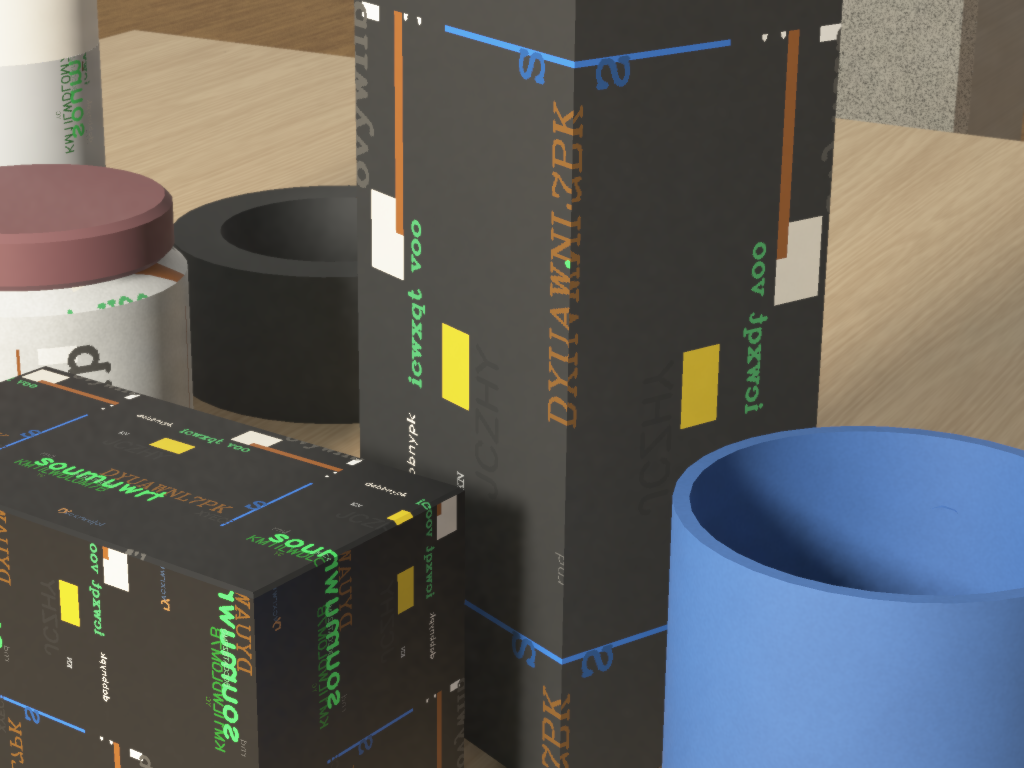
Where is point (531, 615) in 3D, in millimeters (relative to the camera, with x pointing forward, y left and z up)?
(480, -4, -49)

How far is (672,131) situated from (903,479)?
0.272ft

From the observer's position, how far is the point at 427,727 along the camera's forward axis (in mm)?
459

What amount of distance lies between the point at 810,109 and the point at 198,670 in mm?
173

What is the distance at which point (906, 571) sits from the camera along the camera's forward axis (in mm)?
446

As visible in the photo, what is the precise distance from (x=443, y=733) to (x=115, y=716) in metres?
0.069

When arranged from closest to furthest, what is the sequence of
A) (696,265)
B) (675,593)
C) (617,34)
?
1. (675,593)
2. (617,34)
3. (696,265)

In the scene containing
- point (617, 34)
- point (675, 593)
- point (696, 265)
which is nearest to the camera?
point (675, 593)

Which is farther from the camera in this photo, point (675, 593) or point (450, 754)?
point (450, 754)

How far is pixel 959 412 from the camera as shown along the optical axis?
2.351ft

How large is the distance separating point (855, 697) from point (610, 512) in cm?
10.7

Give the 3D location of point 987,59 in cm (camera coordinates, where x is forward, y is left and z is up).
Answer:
(302.6, -64.2, 43.8)

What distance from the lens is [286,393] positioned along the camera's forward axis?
0.699 metres

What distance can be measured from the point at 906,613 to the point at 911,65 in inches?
84.61

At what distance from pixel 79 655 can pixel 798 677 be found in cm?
14.6

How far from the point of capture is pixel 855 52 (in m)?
2.473

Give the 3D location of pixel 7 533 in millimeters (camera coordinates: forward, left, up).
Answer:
(441, 99, -29)

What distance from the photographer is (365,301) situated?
0.510 metres

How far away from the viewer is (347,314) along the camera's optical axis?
0.689 m

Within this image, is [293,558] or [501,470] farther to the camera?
[501,470]

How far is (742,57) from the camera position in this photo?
1.493ft

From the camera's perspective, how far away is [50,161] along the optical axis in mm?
635
